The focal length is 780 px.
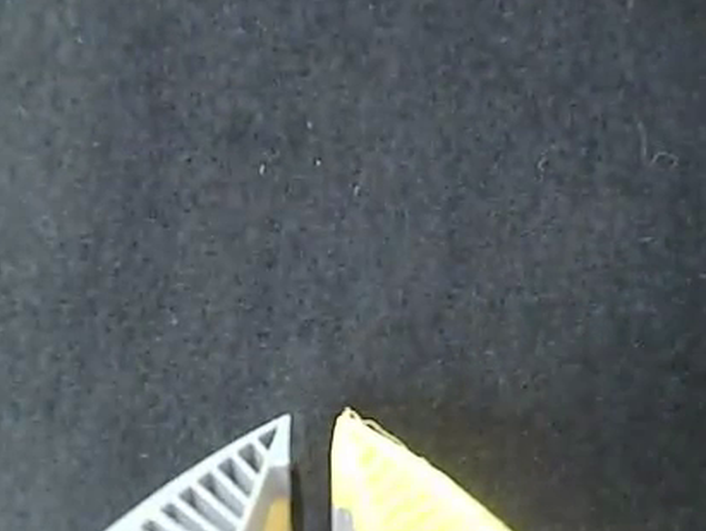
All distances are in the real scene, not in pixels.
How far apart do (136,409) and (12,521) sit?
0.03 metres

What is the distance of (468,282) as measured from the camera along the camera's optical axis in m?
0.13

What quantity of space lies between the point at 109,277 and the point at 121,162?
0.02 m

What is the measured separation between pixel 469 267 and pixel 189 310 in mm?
50

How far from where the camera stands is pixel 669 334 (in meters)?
0.13

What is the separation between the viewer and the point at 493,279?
0.13 metres

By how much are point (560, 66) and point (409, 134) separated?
1.10 inches

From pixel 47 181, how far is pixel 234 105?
3.7cm

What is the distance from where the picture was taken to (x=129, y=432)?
13.6 cm

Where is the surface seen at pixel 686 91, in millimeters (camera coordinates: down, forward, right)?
(-29, 134, 56)

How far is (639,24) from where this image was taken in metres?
0.14

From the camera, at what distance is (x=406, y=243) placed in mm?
135

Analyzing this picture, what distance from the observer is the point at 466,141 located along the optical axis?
0.14m

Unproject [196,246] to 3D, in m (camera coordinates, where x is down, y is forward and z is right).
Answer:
(-0.003, 0.139, -0.028)

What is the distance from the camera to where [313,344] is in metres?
0.14

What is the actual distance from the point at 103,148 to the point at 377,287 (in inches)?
2.22

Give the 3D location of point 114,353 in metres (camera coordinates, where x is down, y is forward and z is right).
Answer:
(0.016, 0.138, -0.043)

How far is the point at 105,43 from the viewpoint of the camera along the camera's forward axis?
0.15 meters
